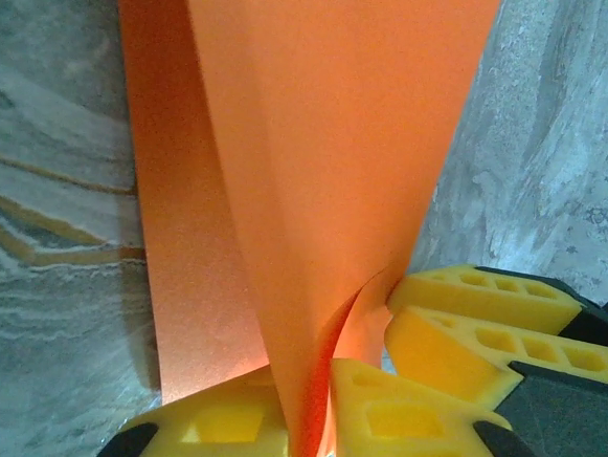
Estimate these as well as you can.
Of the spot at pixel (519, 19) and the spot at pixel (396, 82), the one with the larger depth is the spot at pixel (519, 19).
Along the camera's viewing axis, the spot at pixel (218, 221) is 0.07m out.
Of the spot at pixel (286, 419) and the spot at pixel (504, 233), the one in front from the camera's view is the spot at pixel (286, 419).
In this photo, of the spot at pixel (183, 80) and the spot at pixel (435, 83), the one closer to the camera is the spot at pixel (183, 80).
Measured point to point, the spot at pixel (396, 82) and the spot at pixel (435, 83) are 0.02m apart.
